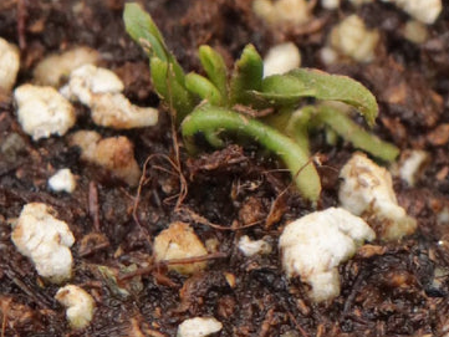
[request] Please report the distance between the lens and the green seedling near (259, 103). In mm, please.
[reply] 75 mm
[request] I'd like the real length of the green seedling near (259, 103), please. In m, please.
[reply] 0.016 m
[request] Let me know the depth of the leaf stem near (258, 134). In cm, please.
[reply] 7.4 cm
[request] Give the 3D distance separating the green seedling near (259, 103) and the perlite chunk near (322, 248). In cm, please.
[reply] 0.9 cm
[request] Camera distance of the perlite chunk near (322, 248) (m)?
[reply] 0.072 m
